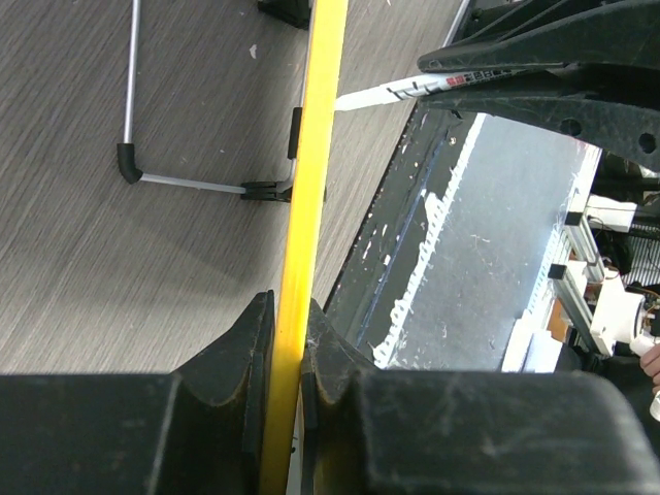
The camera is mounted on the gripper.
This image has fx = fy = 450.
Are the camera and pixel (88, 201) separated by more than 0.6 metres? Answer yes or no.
no
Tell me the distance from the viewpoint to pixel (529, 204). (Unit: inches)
30.0 inches
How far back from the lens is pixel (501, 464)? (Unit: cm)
3.1 centimetres
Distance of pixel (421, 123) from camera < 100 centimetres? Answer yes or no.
yes
